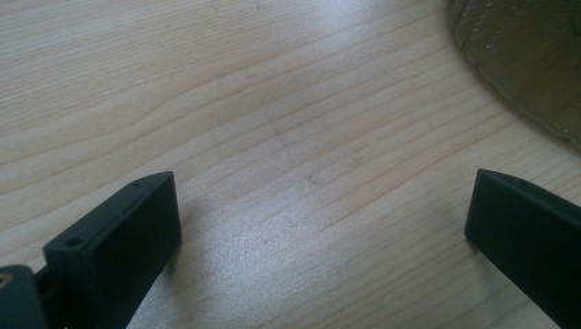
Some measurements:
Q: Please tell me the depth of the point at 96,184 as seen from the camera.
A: Approx. 0.107 m.
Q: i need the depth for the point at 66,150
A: Approx. 0.112 m.
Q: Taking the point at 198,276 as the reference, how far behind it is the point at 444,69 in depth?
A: Approx. 0.035 m.
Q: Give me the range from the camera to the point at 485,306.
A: Approx. 0.088 m.
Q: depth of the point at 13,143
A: Approx. 0.114 m.
